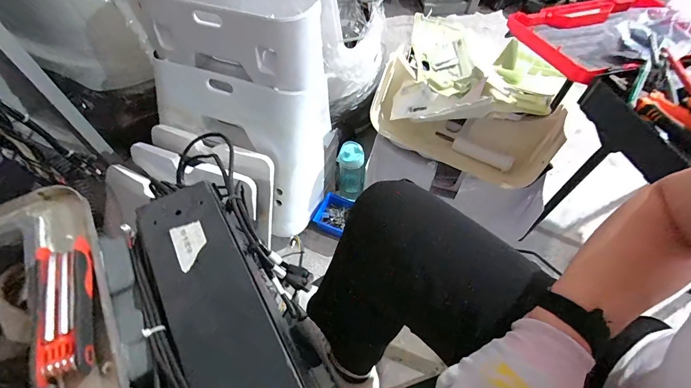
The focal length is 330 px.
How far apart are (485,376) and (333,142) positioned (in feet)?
2.759

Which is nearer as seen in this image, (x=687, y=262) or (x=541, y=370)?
(x=541, y=370)

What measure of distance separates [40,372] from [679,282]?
55.1cm

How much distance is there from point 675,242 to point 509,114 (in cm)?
61.7

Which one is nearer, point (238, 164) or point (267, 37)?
point (267, 37)

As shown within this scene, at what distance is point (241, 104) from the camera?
79.5 cm

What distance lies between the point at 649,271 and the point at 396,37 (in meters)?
1.519

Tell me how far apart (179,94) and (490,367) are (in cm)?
87.7

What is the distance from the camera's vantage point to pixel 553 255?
1005 millimetres

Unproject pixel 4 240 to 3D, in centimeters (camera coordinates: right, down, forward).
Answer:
(-34.7, 4.7, 33.9)

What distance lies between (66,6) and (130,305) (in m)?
1.001

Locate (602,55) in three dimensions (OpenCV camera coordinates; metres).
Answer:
(0.543, -0.293, 0.707)

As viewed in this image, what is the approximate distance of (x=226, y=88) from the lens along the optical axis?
2.580ft

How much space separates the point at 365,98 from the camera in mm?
1075

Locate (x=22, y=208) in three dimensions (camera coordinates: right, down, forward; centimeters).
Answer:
(-34.9, 1.6, 36.1)

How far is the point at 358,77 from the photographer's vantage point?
0.967 m

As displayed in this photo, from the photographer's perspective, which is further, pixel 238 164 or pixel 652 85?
pixel 238 164

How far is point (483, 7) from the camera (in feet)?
5.494

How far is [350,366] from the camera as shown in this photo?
1.975 feet

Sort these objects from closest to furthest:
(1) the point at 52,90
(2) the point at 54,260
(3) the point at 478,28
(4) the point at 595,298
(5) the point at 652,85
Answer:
(2) the point at 54,260 < (4) the point at 595,298 < (5) the point at 652,85 < (1) the point at 52,90 < (3) the point at 478,28

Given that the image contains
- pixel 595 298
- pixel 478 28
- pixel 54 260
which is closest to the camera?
pixel 54 260

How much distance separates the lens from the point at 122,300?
0.319 metres

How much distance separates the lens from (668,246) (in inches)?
12.51
